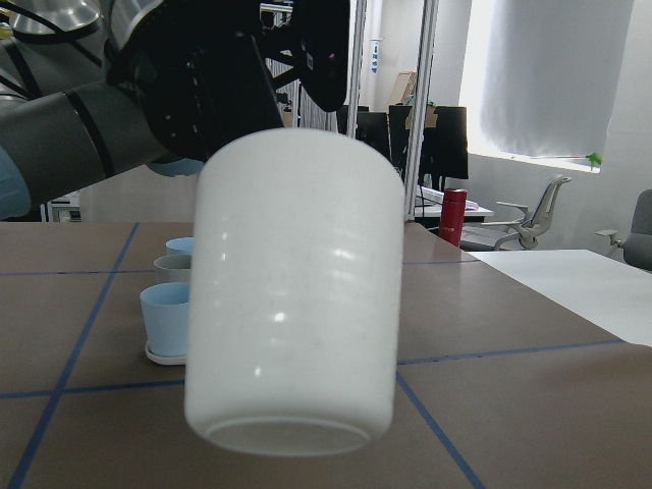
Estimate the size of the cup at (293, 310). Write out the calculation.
Actual size ≈ 11.8 cm
Opposite edges: (286, 454), (304, 129)
Size in the image = sqrt((304 - 286)^2 + (454 - 129)^2) = 325 px
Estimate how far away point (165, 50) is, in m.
0.28
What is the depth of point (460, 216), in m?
1.34
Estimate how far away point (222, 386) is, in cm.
14.5
